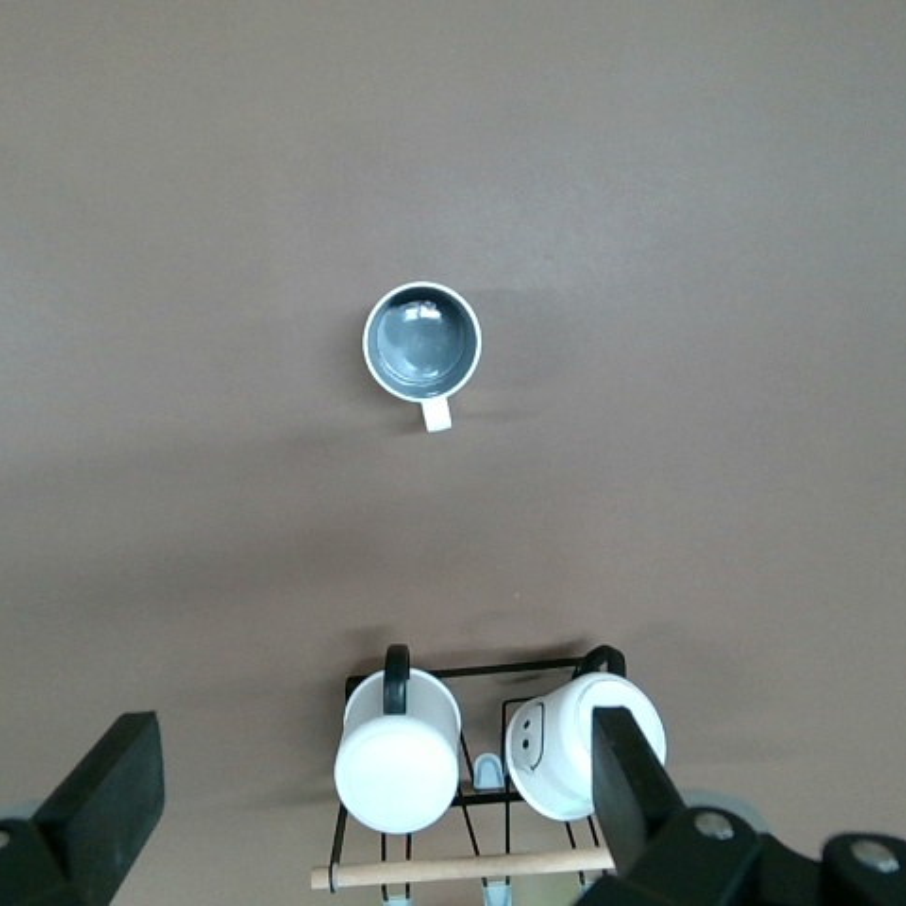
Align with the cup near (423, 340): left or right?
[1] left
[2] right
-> [2]
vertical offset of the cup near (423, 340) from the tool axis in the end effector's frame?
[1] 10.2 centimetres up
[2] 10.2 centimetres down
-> [1]
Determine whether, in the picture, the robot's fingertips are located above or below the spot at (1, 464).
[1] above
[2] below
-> [2]
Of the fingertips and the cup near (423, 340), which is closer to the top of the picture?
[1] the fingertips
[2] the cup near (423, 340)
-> [2]
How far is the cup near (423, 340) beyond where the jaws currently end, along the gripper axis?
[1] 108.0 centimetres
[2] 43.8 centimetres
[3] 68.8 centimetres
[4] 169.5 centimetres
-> [2]
